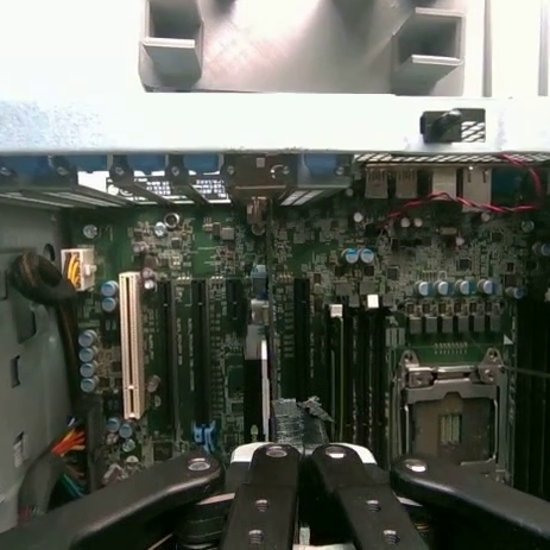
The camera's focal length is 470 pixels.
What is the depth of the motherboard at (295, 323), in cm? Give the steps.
Actual size ≈ 27.2 cm
Opposite edges: (80, 327), (516, 319)
Size in the image = sqrt((516 - 80)^2 + (327 - 319)^2) = 436 px
Depth = focal length * actual size / size in the image = 470 * 27.2 / 436 = 29.3 cm
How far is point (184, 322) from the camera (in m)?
0.285
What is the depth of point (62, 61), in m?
0.284
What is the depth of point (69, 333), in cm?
27.4
